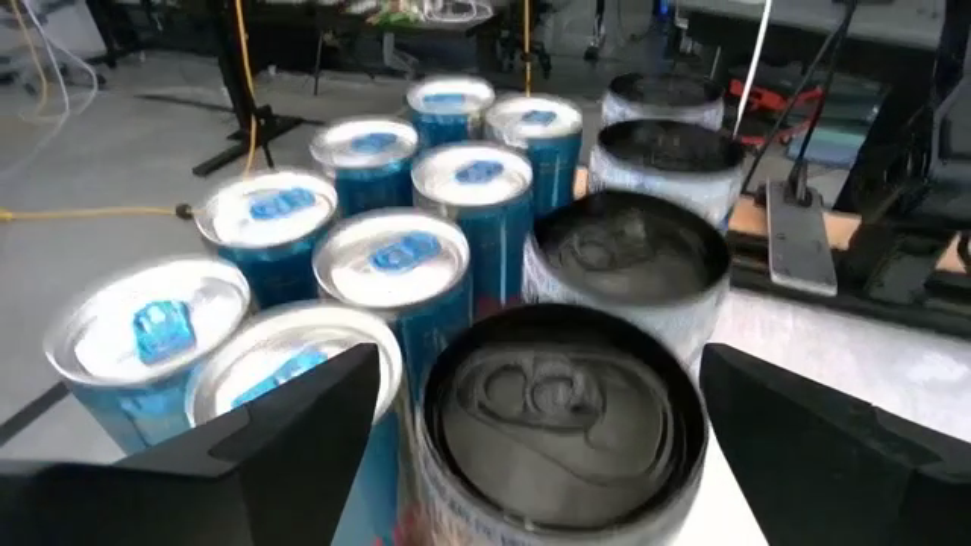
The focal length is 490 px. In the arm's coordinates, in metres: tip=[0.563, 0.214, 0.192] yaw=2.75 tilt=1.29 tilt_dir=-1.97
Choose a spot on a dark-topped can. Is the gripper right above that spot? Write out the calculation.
Dark-topped can: pixel (554, 398)
Where the gripper would land: (535, 363)
Offset right in the image ≈ 0.002 m
Offset up in the image ≈ -0.015 m
Image right, in the arm's axes = (cos(yaw), sin(yaw)) = (cos(2.75), sin(2.75)) = (-0.924, 0.382)
Image up, in the arm's axes = (-sin(yaw), cos(yaw)) = (-0.382, -0.924)
Move = offset right × image right + offset up × image up = 0.002 × (-0.924, 0.382) + (-0.015) × (-0.382, -0.924) = (0.004, 0.015) m
New position = tip + move = (0.563, 0.214) + (0.004, 0.015) = (0.567, 0.229) m
Distance to move = √(0.004² + 0.015²) = 0.016 m
Lined up (within 0.02 m)? 0.016 < 0.02, so yes
